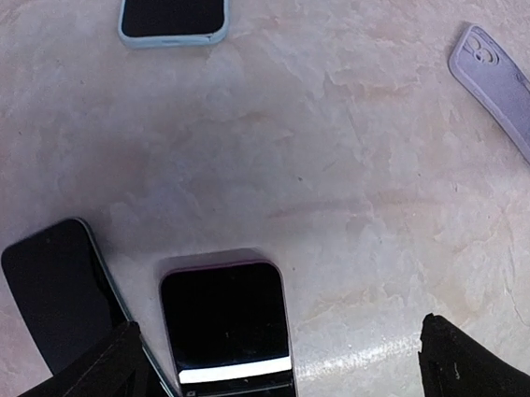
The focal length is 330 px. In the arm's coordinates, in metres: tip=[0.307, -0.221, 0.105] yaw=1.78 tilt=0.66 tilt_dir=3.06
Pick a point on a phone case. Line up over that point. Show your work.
Phone case: pixel (480, 65)
Going straight down, the gripper lands at: (247, 293)
Offset right in the picture ≈ 0.215 m
Offset up in the picture ≈ 0.176 m
Picture right, in the arm's axes = (cos(yaw), sin(yaw)) = (cos(1.78), sin(1.78)) = (-0.208, 0.978)
Picture up, in the arm's axes = (-sin(yaw), cos(yaw)) = (-0.978, -0.208)
Move = offset right × picture right + offset up × picture up = 0.215 × (-0.208, 0.978) + 0.176 × (-0.978, -0.208) = (-0.217, 0.174) m
Target = tip + move = (0.307, -0.221) + (-0.217, 0.174) = (0.090, -0.047) m
Distance to move = √((-0.217)² + 0.174²) = 0.278 m
Lined up already (within 0.02 m)? 0.278 ≥ 0.02, so no
